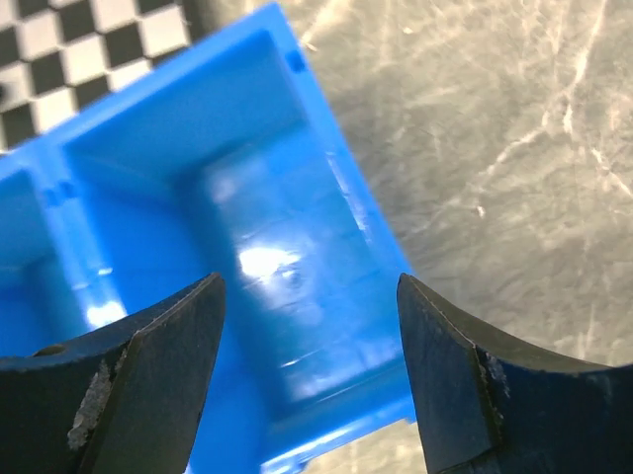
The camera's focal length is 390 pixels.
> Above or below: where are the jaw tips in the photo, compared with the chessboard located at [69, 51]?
Below.
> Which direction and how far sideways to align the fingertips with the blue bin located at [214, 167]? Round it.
Left: 3 inches.
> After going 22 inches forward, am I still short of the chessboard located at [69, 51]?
No.
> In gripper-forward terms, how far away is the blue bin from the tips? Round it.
6 inches.
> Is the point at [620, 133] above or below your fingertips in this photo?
Above.
